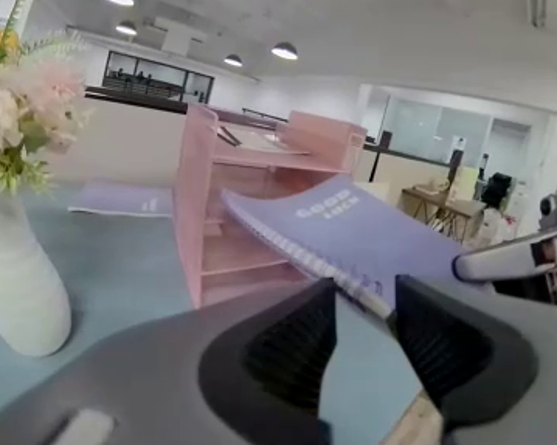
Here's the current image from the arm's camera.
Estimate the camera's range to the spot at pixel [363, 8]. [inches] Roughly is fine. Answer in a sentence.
Seen from the camera, the spot at pixel [363, 8] lies at a depth of 116 in.
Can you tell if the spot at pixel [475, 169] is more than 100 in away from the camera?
no
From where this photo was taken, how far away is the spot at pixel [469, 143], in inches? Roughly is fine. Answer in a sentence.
The spot at pixel [469, 143] is at a depth of 146 in.
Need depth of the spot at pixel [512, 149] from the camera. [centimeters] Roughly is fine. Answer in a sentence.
The spot at pixel [512, 149] appears at a camera distance of 326 cm.
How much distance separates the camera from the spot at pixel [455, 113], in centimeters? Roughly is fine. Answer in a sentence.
Looking through the camera, the spot at pixel [455, 113] is about 376 cm away.
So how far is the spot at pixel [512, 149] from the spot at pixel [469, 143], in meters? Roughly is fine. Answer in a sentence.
Measured in 3D, the distance from the spot at pixel [512, 149] to the spot at pixel [469, 143] is 1.12 m.
